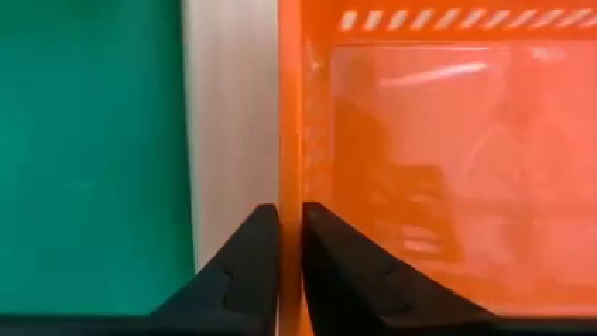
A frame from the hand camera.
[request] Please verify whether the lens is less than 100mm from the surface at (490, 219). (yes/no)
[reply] No
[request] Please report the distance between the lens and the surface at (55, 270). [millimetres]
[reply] Around 160mm
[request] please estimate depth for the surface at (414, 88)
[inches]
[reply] Around 6.0in
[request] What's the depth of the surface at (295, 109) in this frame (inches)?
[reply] Around 3.7in
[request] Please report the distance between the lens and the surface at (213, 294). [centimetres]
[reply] Around 6.3cm
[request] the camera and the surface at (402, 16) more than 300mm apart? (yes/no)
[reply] No
